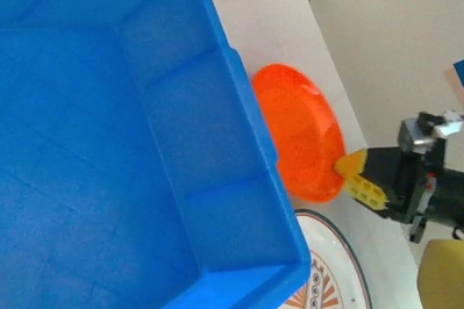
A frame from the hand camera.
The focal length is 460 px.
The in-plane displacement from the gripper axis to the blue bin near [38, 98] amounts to 11 cm to the left and 7 cm down.
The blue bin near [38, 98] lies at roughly 31 cm from the camera.
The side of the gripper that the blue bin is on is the left.
